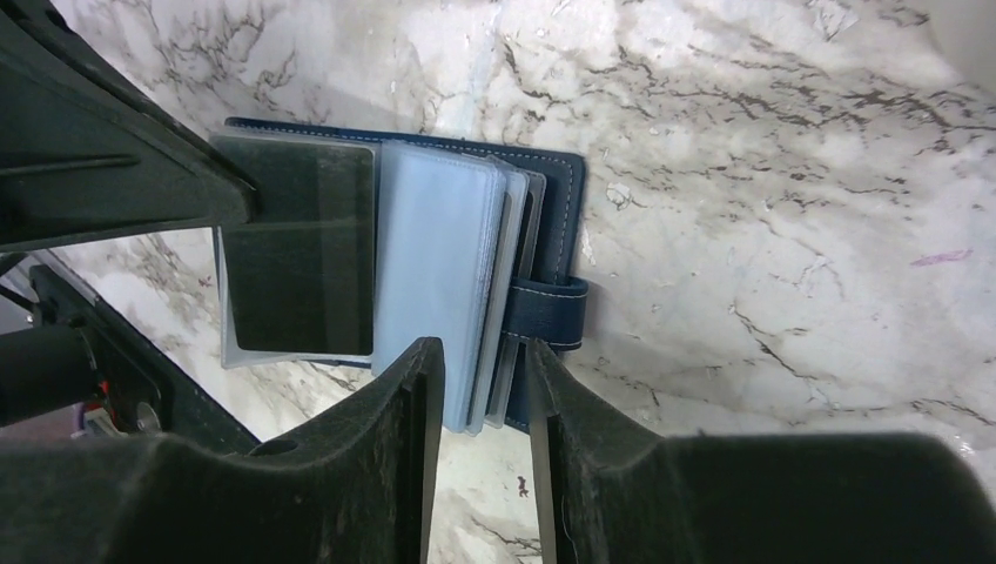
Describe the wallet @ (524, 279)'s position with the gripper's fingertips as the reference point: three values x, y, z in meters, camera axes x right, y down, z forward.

(0.013, -0.021, 0.020)

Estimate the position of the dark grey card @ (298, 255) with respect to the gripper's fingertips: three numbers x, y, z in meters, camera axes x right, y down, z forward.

(-0.068, -0.029, 0.035)

